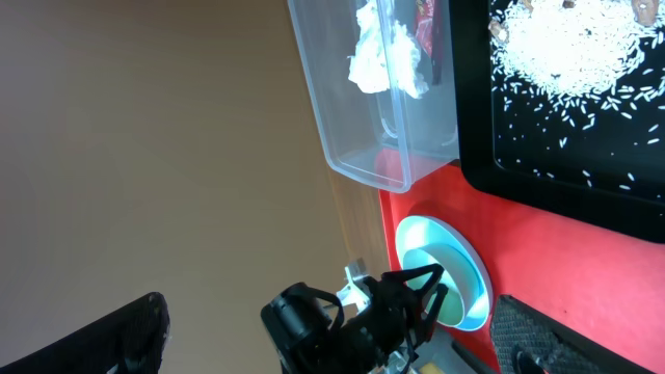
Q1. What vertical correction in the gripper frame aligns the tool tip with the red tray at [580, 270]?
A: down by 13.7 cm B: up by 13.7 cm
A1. A

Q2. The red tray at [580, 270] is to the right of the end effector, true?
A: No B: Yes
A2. B

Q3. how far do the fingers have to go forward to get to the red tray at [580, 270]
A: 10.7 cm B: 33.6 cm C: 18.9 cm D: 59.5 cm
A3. C

